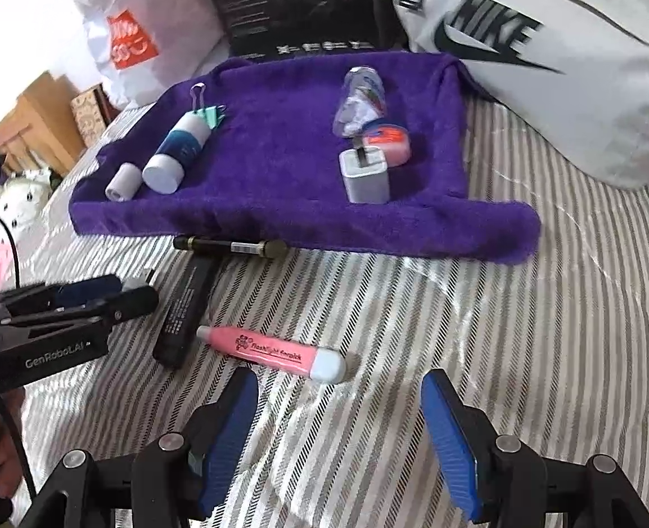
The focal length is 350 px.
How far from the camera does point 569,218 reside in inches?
7.35

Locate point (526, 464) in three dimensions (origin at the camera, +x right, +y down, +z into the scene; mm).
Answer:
(46, 45, 59)

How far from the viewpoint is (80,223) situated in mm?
282

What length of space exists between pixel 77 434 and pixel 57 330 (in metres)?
0.101

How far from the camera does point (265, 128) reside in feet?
0.989

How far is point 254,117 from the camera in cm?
31.8

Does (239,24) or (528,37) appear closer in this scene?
(528,37)

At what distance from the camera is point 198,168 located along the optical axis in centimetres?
29.2

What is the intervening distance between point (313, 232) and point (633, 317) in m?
0.199

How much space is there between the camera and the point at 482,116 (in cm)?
25.9

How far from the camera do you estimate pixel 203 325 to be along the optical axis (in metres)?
0.203

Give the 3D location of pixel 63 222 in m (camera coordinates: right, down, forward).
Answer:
(-0.323, -0.057, 0.337)

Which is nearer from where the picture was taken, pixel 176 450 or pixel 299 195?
pixel 176 450

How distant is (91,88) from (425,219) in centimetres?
92.4

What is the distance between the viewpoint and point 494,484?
0.059m

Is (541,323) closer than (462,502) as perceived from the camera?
No

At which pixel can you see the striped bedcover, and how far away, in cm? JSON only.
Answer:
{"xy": [586, 354], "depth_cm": 13.9}

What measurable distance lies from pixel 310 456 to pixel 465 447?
0.097 meters
